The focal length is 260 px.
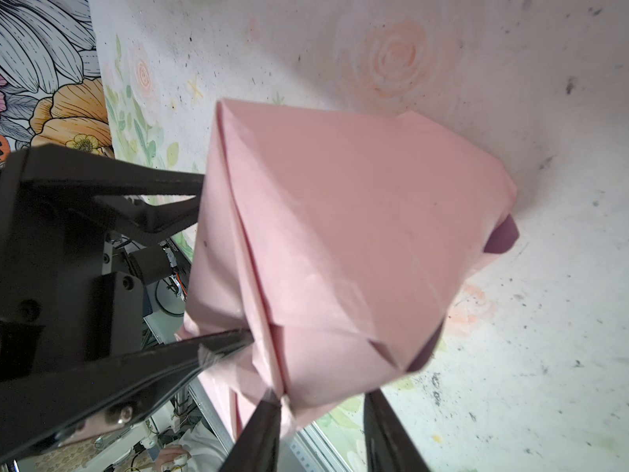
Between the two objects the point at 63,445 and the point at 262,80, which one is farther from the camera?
the point at 262,80

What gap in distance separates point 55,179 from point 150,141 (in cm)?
38.3

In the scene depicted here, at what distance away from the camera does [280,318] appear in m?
0.08

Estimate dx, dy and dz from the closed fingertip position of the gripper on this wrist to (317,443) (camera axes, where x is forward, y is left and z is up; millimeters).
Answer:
(273, -3, -223)

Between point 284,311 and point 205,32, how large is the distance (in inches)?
12.02

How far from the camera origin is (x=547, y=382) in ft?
0.50

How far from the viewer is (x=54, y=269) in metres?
0.11

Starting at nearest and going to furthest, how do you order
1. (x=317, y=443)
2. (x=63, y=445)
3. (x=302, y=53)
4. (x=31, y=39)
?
(x=63, y=445), (x=302, y=53), (x=317, y=443), (x=31, y=39)

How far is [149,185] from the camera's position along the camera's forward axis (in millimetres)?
121

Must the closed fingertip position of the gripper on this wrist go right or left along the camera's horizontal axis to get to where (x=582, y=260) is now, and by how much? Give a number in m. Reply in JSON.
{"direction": "right", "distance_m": 0.134}

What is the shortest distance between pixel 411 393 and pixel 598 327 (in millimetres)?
142

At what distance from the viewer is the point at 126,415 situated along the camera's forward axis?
0.11 metres

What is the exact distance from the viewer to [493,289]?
15.9 centimetres

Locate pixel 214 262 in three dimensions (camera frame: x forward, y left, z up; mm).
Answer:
(105, 39, -10)

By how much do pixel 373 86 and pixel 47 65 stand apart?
0.63m

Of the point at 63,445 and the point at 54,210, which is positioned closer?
the point at 63,445

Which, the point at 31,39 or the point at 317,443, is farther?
the point at 31,39

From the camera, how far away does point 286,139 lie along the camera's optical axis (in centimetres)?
7.8

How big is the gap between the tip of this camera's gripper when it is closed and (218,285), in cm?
5.7

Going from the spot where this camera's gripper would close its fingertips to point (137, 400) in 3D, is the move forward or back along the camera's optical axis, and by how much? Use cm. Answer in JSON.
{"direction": "forward", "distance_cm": 2.5}

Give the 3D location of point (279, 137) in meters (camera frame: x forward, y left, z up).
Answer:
(0.077, 0.010, 0.026)

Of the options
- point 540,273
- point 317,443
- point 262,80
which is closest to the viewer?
point 540,273

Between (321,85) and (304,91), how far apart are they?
0.057 feet

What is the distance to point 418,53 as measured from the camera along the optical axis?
0.505 feet

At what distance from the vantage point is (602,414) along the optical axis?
0.452 feet

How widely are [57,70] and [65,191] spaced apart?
0.59 m

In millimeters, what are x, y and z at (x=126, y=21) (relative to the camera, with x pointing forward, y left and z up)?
(375, 249, 266)
